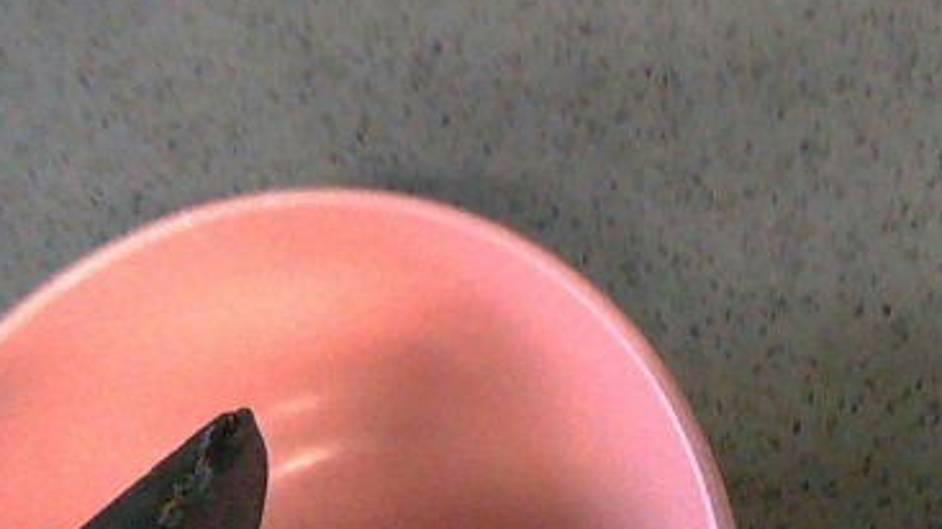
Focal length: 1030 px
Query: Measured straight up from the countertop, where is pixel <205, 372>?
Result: Roughly 2.5 centimetres
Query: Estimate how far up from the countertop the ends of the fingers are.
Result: Roughly 9.4 centimetres
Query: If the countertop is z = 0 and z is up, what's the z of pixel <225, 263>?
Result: Roughly 4.4 centimetres
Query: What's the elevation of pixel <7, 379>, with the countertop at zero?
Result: Roughly 5.1 centimetres
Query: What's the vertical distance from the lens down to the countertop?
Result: Roughly 19.4 centimetres
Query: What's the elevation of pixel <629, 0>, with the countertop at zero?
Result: Roughly 0.0 centimetres
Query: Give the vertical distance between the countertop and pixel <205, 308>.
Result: Roughly 3.7 centimetres
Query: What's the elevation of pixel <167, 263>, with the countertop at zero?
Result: Roughly 4.9 centimetres
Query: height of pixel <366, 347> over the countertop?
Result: Roughly 1.8 centimetres
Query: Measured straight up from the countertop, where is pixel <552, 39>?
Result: Roughly 0.0 centimetres
